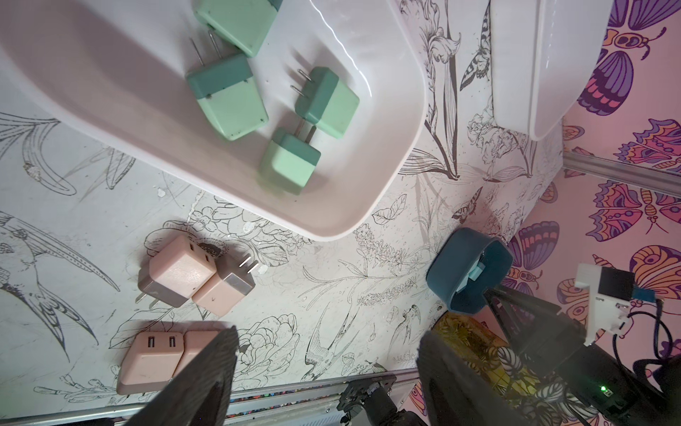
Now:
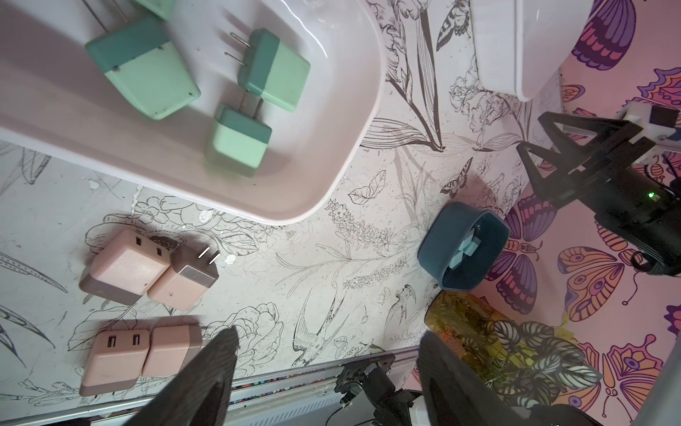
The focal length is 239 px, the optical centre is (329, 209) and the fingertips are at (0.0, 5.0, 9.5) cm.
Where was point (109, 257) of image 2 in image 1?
[168, 260]
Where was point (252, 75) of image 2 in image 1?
[312, 106]
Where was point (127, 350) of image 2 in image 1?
[165, 351]
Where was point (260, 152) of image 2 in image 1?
[309, 173]
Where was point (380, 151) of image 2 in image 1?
[403, 176]
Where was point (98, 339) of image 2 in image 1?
[138, 339]
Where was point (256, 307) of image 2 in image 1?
[278, 317]
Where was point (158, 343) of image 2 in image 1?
[190, 346]
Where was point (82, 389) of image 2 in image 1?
[120, 387]
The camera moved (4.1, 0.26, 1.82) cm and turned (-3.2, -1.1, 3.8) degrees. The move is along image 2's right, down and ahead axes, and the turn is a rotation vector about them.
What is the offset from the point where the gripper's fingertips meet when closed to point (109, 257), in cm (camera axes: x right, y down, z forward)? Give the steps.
Same point in image 1: (168, 260)
Lens distortion: small
Without the rotation = (168, 260) rotated by (3.2, 1.1, -3.8) degrees = (180, 256)
Disparity in x = 180 − 109 = 71 px
Pixels from centre = 180 − 329 = -149 px
Depth = (focal length × move right − pixels from centre × move ahead) ÷ disparity = (239 × 4.1 − (-149) × 1.82) ÷ 71 = (979.9 − (-271.18)) ÷ 71 = 1251.08 ÷ 71 = 17.6 cm
Right of the camera ≈ -16.2 cm
Down from the camera ≈ 3.3 cm
From the fingertips = (right, down, depth) − fingertips = (-16.2, 3.3, 17.6) − (0.0, 5.0, 9.5) = (-16.2, -1.7, 8.1) cm
Between the fingers? no
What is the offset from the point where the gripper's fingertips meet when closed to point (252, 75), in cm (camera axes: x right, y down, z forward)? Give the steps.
Same point in image 1: (312, 106)
Lens distortion: small
Without the rotation = (312, 106) rotated by (3.2, 1.1, -3.8) degrees = (309, 91)
Disparity in x = 309 − 252 = 57 px
Pixels from centre = 309 − 329 = -20 px
Depth = (focal length × move right − pixels from centre × move ahead) ÷ disparity = (239 × 4.1 − (-20) × 1.82) ÷ 57 = (979.9 − (-36.4)) ÷ 57 = 1016.3 ÷ 57 = 17.8 cm
Right of the camera ≈ -5.7 cm
Down from the camera ≈ -9.3 cm
From the fingertips = (right, down, depth) − fingertips = (-5.7, -9.3, 17.8) − (0.0, 5.0, 9.5) = (-5.7, -14.3, 8.3) cm
Between the fingers? no
